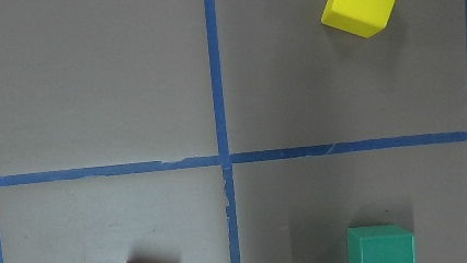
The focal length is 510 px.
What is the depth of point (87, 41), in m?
0.488
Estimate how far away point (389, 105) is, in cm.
48.8
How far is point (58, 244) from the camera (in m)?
0.514
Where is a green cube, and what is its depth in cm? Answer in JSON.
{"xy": [382, 250], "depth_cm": 45.4}
